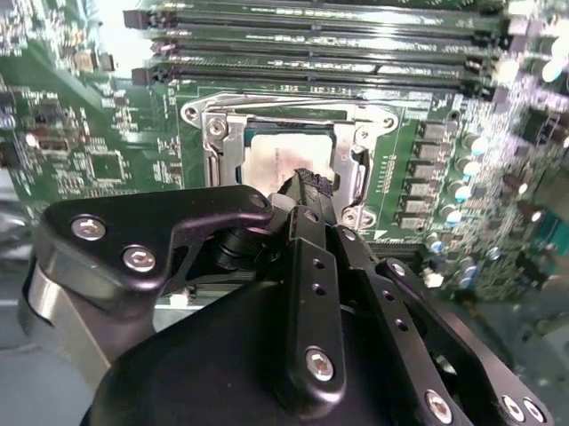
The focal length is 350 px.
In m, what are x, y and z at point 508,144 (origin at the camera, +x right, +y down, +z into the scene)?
(0.114, -0.034, 0.177)

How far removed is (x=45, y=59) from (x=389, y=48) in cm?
15.0

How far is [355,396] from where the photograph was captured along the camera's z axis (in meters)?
0.067

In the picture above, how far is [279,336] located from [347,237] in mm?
64

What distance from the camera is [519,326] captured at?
211 millimetres

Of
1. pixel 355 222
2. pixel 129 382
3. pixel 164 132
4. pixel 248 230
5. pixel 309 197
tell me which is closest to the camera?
pixel 129 382

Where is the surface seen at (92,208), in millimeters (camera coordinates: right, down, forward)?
(-40, -1, 74)

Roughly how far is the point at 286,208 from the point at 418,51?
9.2 cm

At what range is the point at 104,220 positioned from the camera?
0.073 m

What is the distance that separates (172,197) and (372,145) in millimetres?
111

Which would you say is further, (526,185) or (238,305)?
(526,185)

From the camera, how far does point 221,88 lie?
0.159 m

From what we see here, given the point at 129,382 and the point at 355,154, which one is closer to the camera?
the point at 129,382

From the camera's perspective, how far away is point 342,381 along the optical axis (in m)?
0.062

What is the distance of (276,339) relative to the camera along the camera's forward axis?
7.0cm

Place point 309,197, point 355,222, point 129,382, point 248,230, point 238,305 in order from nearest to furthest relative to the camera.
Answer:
point 129,382, point 238,305, point 248,230, point 309,197, point 355,222

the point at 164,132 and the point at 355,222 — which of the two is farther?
the point at 355,222

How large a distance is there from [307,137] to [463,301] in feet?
0.519

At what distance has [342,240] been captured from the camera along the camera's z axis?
0.400 ft

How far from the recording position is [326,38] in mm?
149

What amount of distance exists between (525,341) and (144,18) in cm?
24.5

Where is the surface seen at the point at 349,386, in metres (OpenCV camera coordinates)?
(0.013, 0.035, 0.069)

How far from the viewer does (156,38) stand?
144 mm
